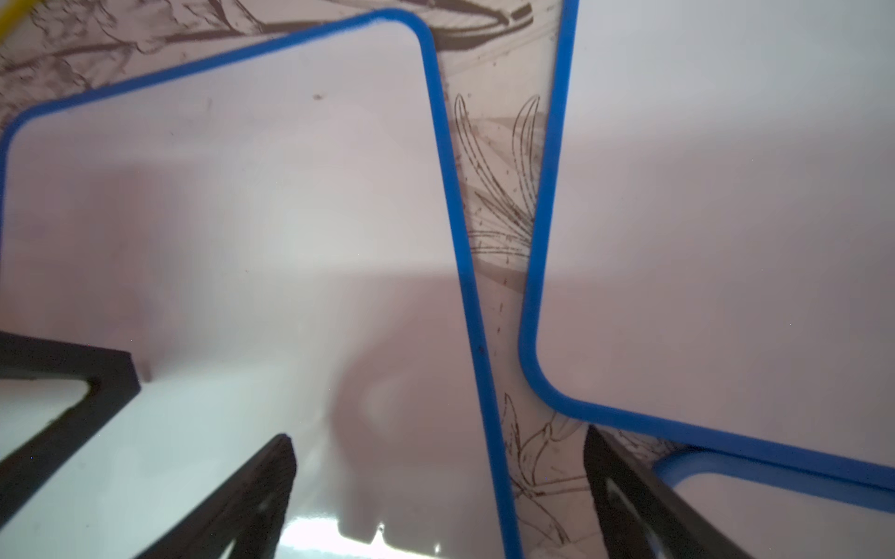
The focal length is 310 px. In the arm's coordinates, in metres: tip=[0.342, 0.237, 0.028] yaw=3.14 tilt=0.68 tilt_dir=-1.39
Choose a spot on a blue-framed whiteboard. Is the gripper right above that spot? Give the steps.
Blue-framed whiteboard: pixel (710, 303)
Spot straight below the gripper: (448, 437)
Error right in the image ≈ 0.090 m
Error up in the image ≈ 0.043 m
Image right, in the arm's axes = (cos(yaw), sin(yaw)) = (cos(3.14), sin(3.14)) = (-1.000, 0.002)
Image up, in the arm's axes = (-sin(yaw), cos(yaw)) = (-0.002, -1.000)
Move = error right × image right + error up × image up = 0.090 × (-1.000, 0.002) + 0.043 × (-0.002, -1.000) = (-0.090, -0.043) m
New position = tip + move = (0.342, 0.237) + (-0.090, -0.043) = (0.252, 0.194) m
Distance to move = √((-0.090)² + (-0.043)²) = 0.100 m
Lined up (within 0.02 m)? 0.100 ≥ 0.02, so no
